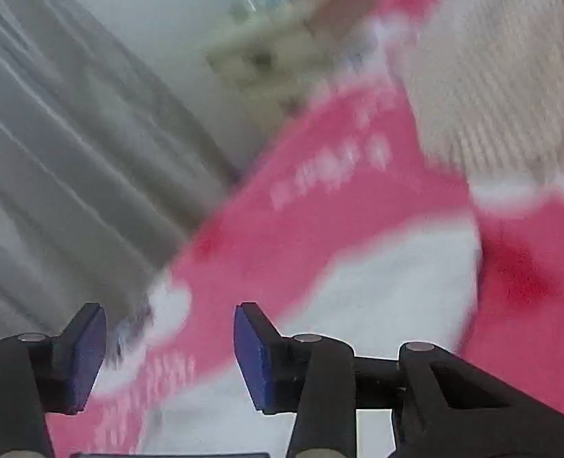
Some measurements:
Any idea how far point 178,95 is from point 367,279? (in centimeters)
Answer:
127.1 cm
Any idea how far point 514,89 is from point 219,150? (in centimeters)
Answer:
127.9 cm
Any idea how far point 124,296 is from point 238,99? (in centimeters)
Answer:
68.2 cm
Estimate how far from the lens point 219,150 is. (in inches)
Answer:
65.8 in
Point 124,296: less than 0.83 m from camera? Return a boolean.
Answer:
false
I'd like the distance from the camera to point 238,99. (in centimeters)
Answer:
151.0 cm
